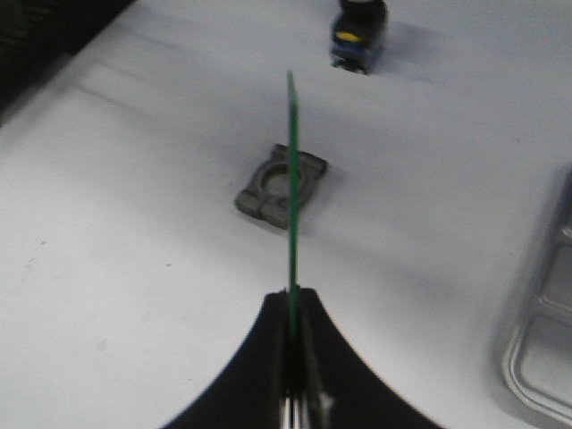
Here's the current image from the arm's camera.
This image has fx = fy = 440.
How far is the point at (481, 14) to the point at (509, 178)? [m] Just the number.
0.151

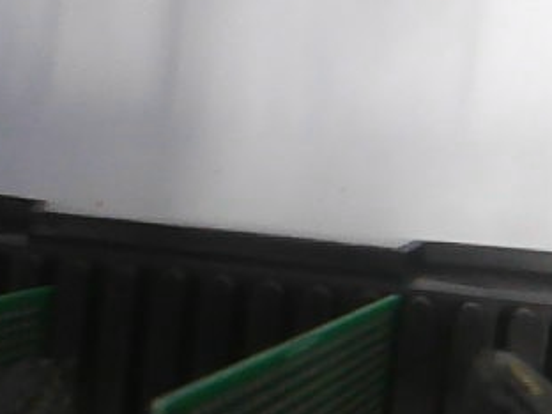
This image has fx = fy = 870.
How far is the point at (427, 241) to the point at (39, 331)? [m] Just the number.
0.086

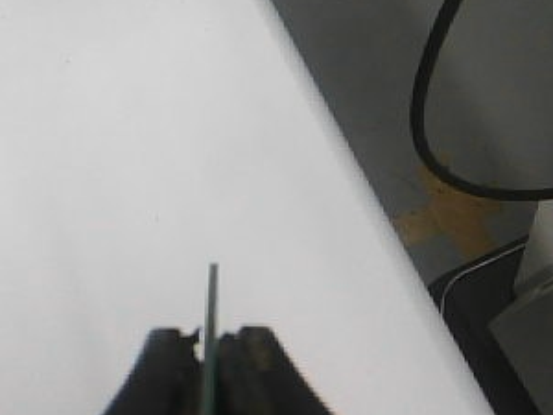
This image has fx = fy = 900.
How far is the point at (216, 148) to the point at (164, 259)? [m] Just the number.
0.048

